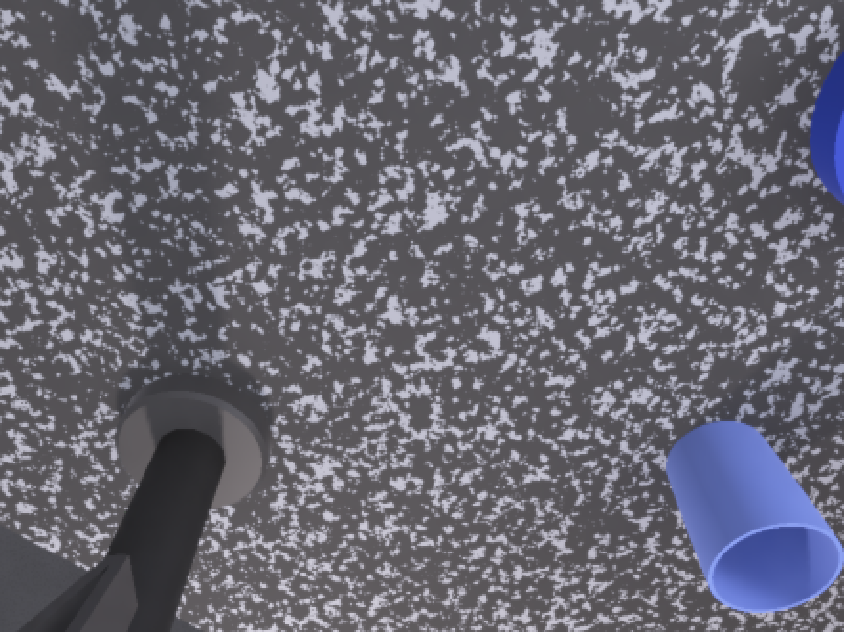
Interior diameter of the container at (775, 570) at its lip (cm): 6.2 centimetres
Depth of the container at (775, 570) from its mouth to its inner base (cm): 8.1 centimetres
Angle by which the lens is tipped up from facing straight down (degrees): 29°
